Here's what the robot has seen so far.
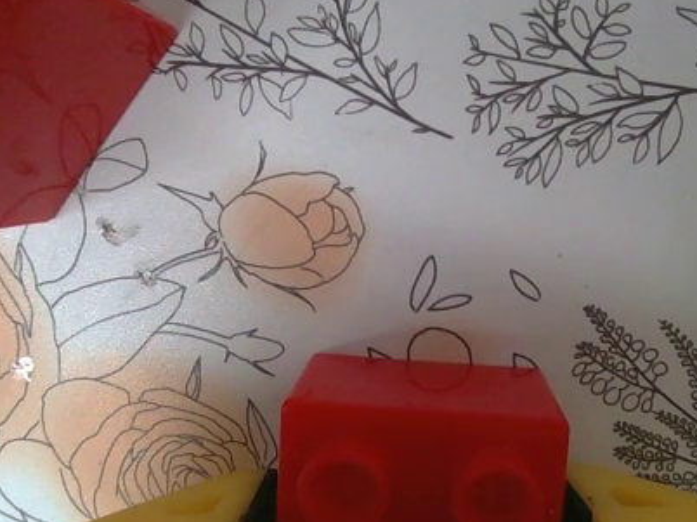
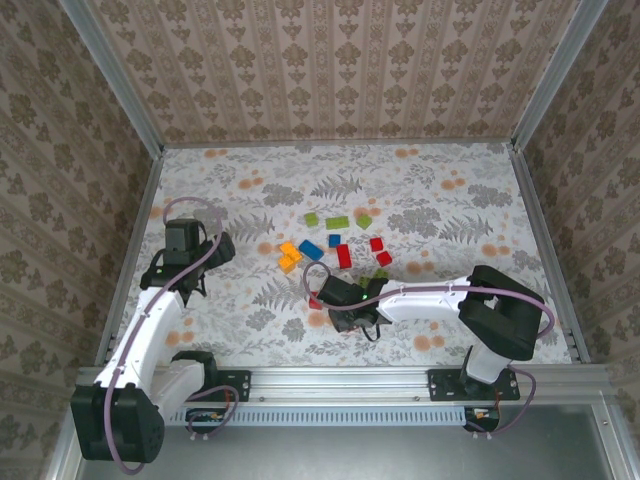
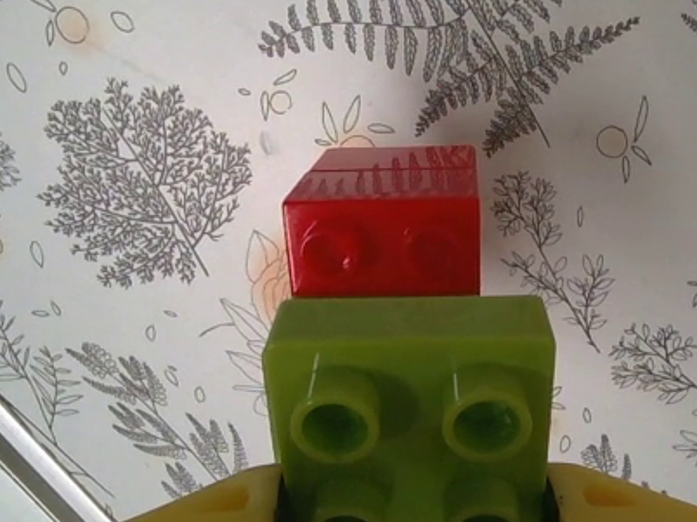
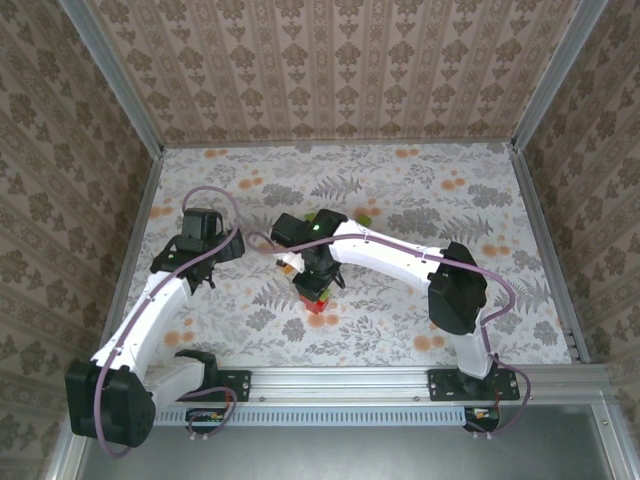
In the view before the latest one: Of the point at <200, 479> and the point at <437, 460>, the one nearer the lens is the point at <437, 460>.
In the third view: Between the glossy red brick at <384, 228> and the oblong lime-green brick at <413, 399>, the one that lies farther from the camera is the glossy red brick.
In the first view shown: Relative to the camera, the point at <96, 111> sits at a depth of 8.5 centimeters.
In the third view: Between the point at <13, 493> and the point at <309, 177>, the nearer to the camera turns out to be the point at <309, 177>.
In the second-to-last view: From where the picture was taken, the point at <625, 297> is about 18.5 centimeters away.
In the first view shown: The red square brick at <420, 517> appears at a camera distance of 7.7 centimeters.
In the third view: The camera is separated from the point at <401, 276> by 10.4 centimeters.
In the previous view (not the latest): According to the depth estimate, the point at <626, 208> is 17.6 centimeters from the camera.
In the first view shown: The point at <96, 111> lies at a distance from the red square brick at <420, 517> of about 6.2 centimeters.
